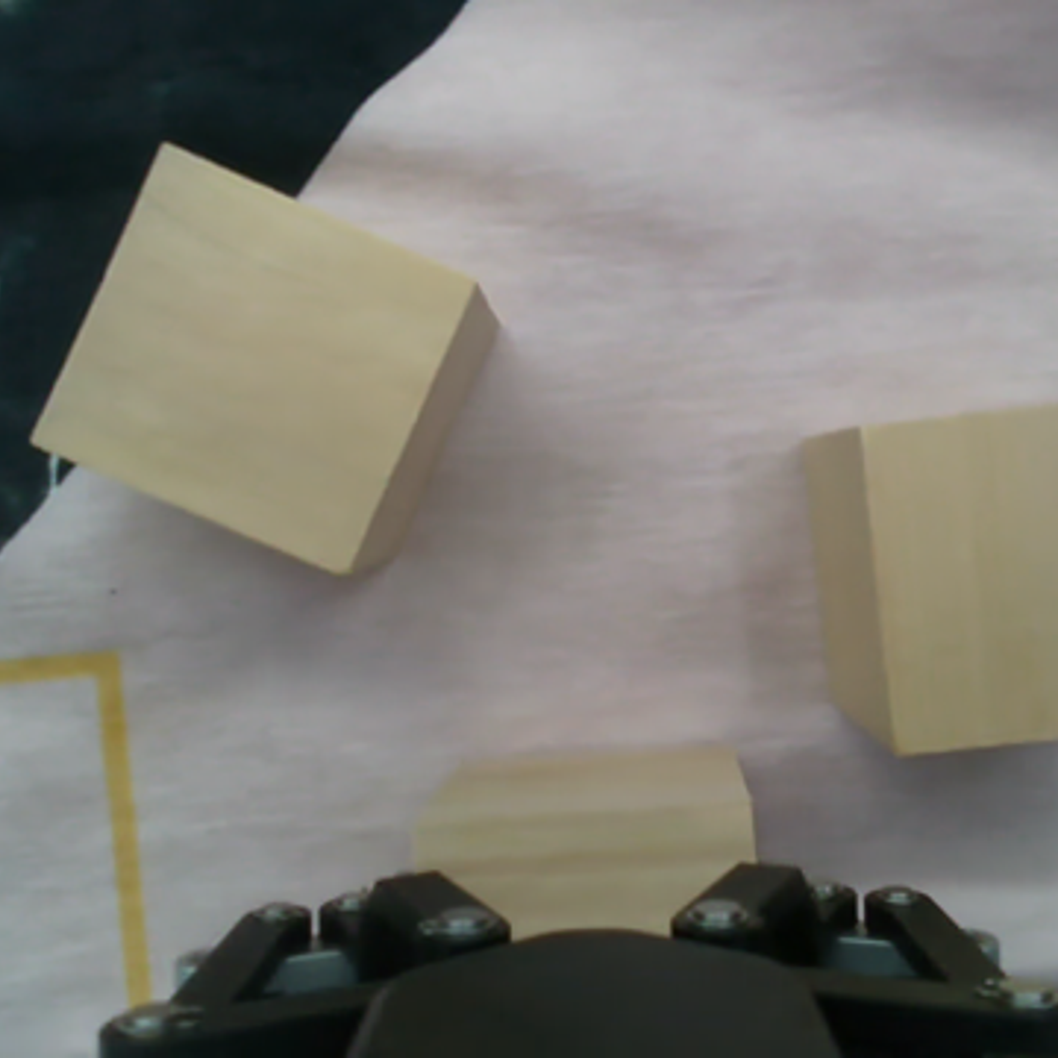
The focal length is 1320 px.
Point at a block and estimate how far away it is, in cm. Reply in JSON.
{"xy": [283, 339], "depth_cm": 23.5}
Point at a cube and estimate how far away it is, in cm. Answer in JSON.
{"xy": [589, 839], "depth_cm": 21.5}
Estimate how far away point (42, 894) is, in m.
0.293
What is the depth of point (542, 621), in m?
0.295
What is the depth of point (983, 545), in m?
0.238
